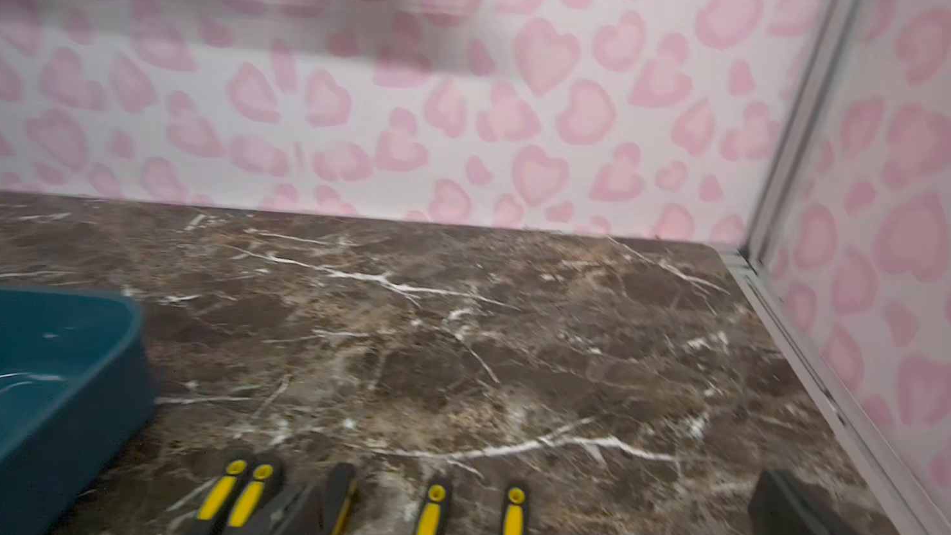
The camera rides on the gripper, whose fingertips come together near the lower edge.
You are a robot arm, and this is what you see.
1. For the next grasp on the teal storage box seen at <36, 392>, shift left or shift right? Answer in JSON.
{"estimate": "left"}
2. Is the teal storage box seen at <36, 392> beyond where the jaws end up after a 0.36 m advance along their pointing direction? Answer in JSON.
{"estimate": false}
